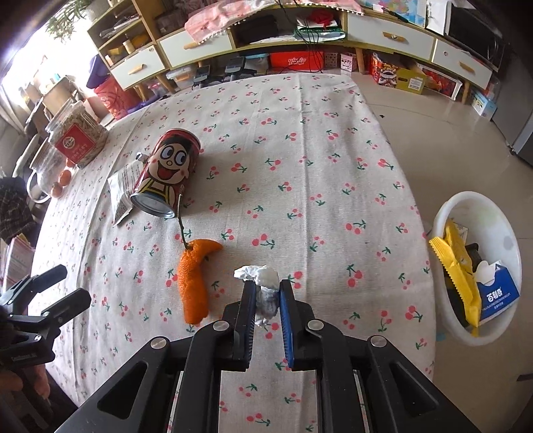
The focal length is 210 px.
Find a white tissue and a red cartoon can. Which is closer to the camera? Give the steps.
White tissue: pixel (265, 277), depth: about 11.2 cm
Red cartoon can: pixel (171, 163), depth: about 17.2 cm
Comparison: 11.2 < 17.2
Answer: white tissue
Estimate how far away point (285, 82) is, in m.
0.255
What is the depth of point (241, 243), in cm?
17.3
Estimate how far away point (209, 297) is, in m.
0.160
